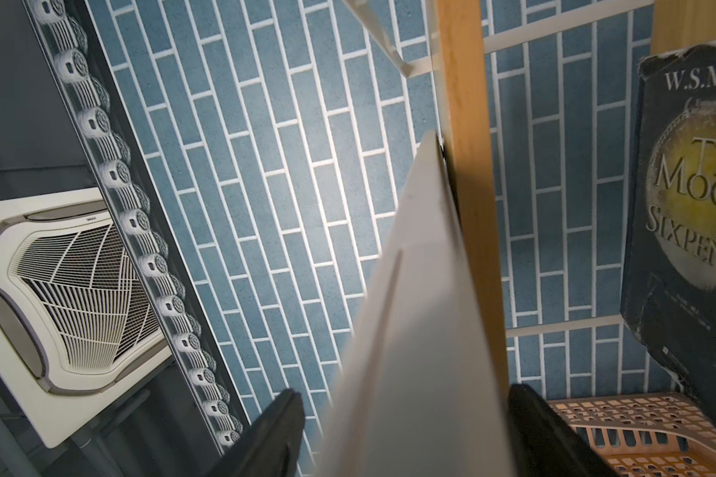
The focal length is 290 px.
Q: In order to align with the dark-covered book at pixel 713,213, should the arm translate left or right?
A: right
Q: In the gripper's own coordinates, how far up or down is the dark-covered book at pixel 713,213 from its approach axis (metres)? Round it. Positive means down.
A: -0.02
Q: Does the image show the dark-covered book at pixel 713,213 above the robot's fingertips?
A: yes
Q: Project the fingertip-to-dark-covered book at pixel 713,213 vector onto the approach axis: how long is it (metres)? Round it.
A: 0.10
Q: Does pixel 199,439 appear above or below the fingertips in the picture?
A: below
